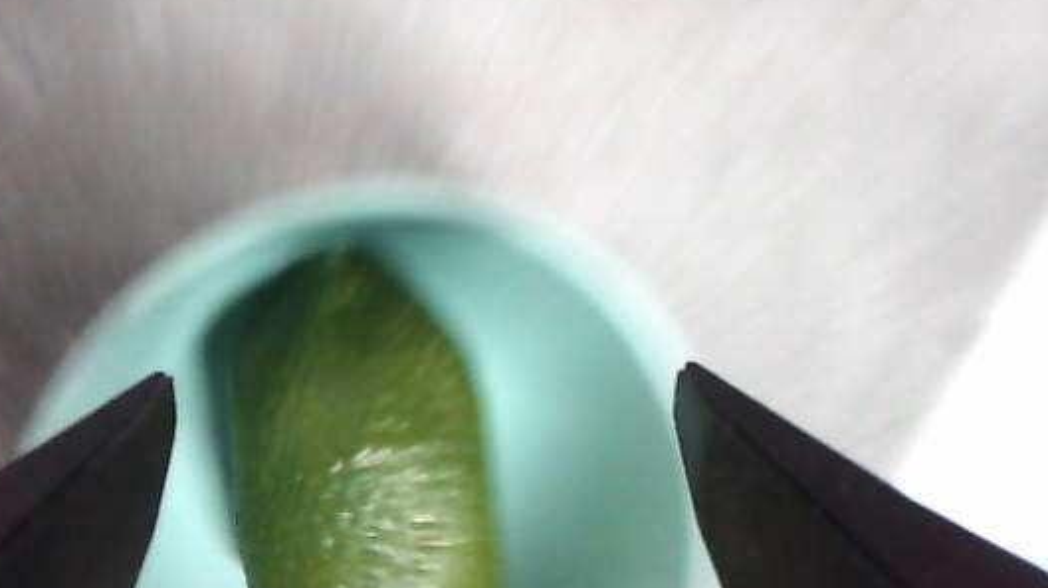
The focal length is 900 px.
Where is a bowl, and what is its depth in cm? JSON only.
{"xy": [573, 357], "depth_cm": 18.1}
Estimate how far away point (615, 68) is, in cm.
22.6
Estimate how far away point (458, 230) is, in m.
0.165
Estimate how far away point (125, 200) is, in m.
0.198
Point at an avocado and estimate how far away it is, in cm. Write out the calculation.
Position in the image: (365, 495)
Opposite edges: (234, 462), (483, 448)
Apparent size = √((483 − 234)² + (462 − 448)²) = 249 px
Real size ≈ 4.6 cm
Distance = focal length × real size ÷ apparent size = 900 × 4.6 ÷ 249 = 16.6 cm
